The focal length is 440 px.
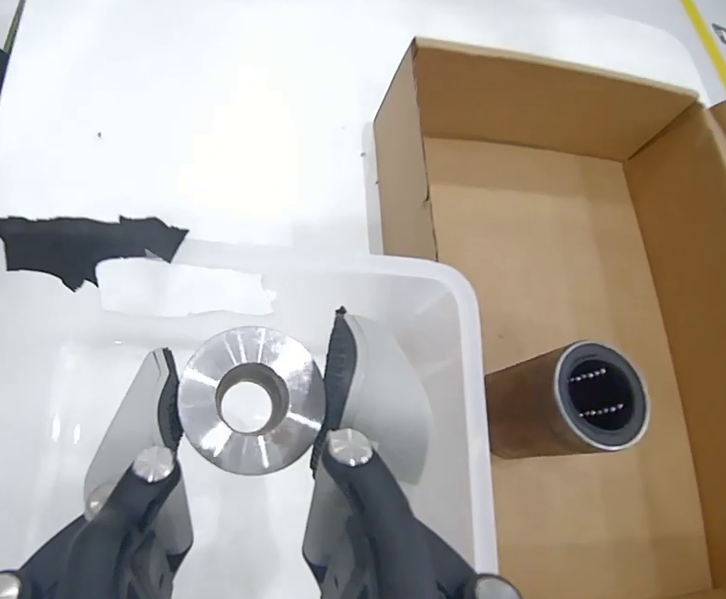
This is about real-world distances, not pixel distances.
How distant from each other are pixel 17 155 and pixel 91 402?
0.17m

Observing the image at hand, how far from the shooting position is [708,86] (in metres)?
1.73

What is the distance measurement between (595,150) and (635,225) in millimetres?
63

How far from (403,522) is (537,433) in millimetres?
166

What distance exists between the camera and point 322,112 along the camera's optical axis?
32.4 centimetres

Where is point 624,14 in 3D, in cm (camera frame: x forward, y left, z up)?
(172.1, -89.3, 98.0)

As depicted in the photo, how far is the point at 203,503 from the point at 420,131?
22.6 cm

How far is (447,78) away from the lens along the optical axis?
29.4 centimetres

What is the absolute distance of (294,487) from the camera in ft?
0.73

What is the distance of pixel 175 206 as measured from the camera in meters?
0.26

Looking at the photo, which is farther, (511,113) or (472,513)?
(511,113)

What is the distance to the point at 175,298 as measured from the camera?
0.18m

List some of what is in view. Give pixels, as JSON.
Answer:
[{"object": "thick silver metal ring", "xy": [209, 400]}]

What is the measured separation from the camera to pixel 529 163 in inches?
14.02

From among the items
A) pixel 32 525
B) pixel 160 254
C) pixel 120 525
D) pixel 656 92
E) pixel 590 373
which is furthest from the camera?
pixel 656 92

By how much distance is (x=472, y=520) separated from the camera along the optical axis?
0.15 meters

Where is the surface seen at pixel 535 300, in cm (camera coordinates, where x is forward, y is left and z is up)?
(31.2, -11.0, -0.1)

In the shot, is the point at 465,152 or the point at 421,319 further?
the point at 465,152
